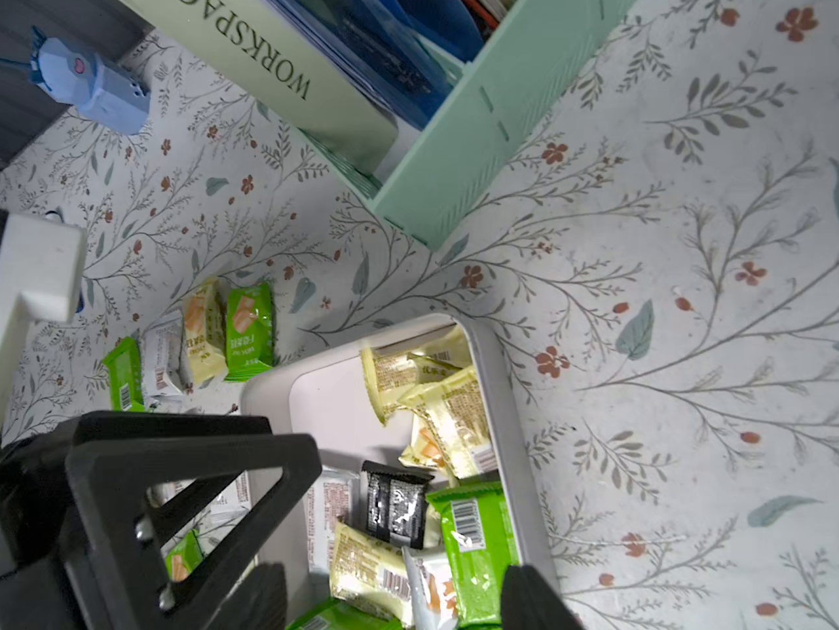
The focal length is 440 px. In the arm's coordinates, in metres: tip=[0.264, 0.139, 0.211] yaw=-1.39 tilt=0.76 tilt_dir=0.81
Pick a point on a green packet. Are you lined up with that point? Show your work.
Green packet: pixel (476, 537)
Going straight down, the gripper lands at: (559, 465)
Offset right in the image ≈ -0.037 m
Offset up in the image ≈ -0.034 m
Image right, in the arm's axes = (cos(yaw), sin(yaw)) = (cos(-1.39), sin(-1.39)) = (0.180, -0.984)
Image up, in the arm's axes = (-sin(yaw), cos(yaw)) = (0.984, 0.180)
Move = offset right × image right + offset up × image up = -0.037 × (0.180, -0.984) + (-0.034) × (0.984, 0.180) = (-0.040, 0.030) m
Goal = tip + move = (0.264, 0.139) + (-0.040, 0.030) = (0.224, 0.169) m
Length of the move = √((-0.040)² + 0.030²) = 0.050 m
Lined up (within 0.02 m)? 0.050 ≥ 0.02, so no
